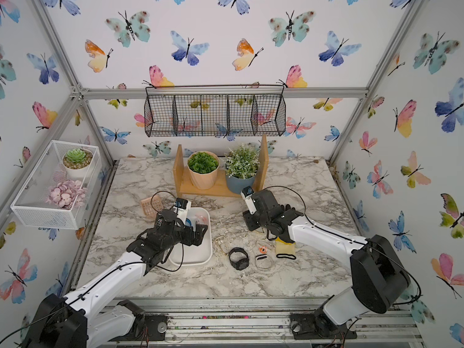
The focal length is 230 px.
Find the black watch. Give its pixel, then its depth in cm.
(238, 257), 90.6 cm
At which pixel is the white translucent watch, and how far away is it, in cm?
(263, 261), 89.2 cm
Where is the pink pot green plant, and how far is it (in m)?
(203, 166), 0.946 m
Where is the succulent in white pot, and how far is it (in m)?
(76, 162), 0.726 m
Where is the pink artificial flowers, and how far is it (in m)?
(65, 193), 0.631 m
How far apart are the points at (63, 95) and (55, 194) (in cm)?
49.8
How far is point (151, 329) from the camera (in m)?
0.745
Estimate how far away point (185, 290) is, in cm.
83.4
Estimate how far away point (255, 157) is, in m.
0.906
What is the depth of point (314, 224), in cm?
57.9
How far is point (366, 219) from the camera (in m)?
1.020
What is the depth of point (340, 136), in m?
1.142
